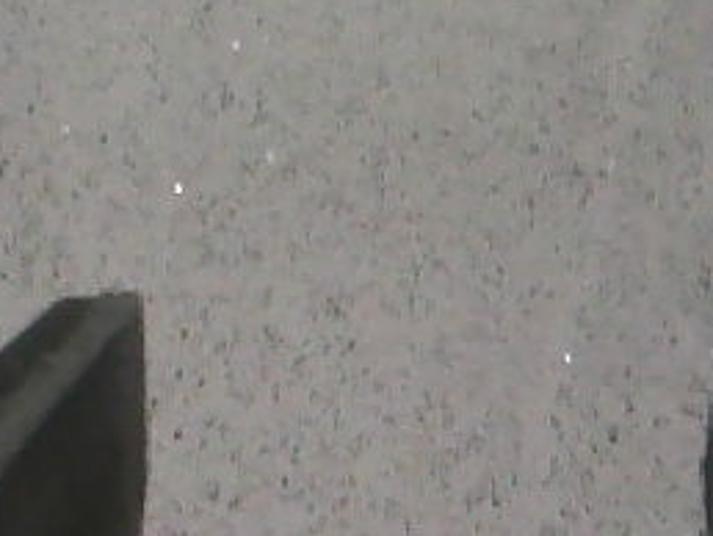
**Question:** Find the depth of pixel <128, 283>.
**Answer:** 409 mm.

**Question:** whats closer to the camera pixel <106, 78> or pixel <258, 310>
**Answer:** Pixel <258, 310>.

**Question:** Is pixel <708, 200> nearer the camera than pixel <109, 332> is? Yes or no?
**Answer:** No.

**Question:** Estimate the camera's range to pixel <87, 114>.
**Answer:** 459 mm.

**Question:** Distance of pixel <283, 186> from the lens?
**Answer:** 436 mm.

